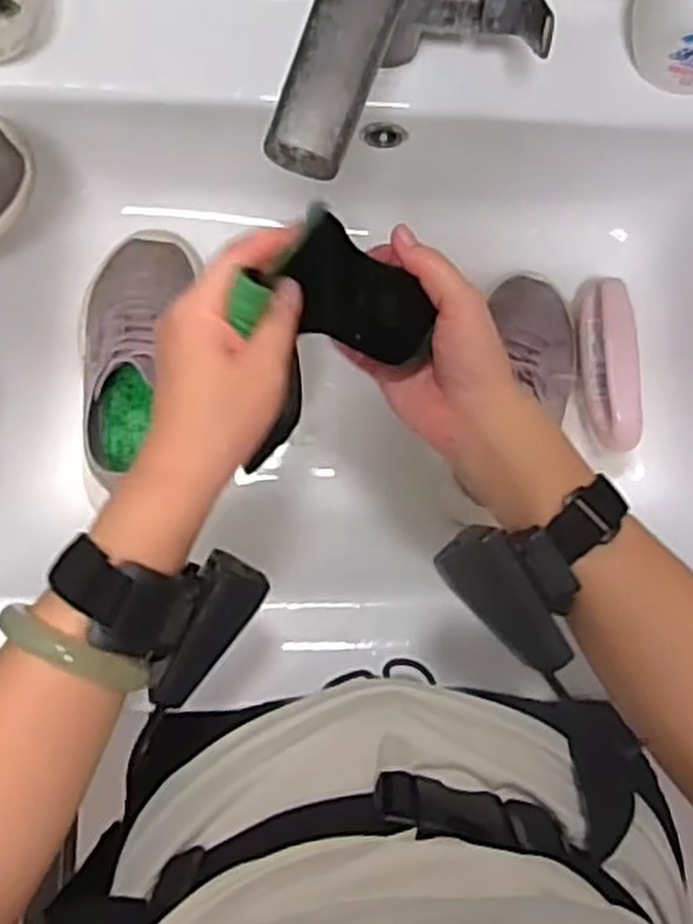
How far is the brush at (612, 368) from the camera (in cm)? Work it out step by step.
Edges: (603, 277), (614, 457)
Real size across the view ≈ 13.4 cm
Apparent size = √((614 - 603)² + (457 - 277)²) = 180 px
Focal length ≈ 830 px
Depth = focal length × real size / apparent size = 830 × 13.4 / 180 = 61.8 cm
